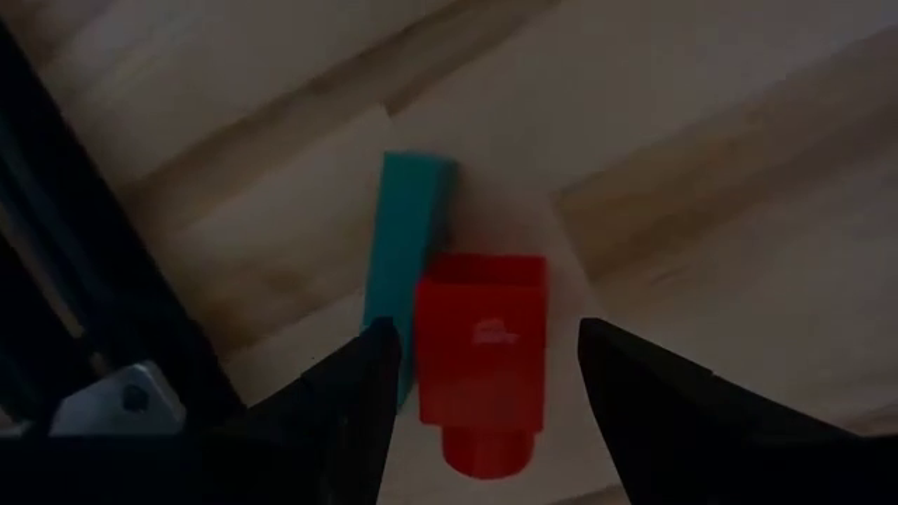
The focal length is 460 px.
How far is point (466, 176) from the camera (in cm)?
13.1
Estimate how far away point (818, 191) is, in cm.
11.4
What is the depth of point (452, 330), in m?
0.109
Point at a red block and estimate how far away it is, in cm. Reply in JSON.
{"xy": [481, 292], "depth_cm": 10.6}
